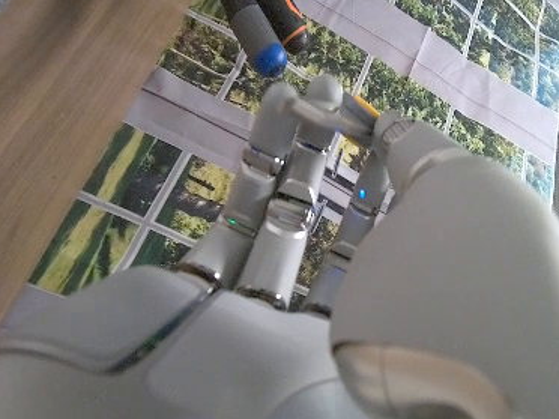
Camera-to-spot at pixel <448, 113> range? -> 64.8 cm
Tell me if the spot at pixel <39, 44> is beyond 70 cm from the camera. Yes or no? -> No
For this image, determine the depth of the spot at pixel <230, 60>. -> 62.9 cm
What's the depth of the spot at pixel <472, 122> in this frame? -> 64.9 cm
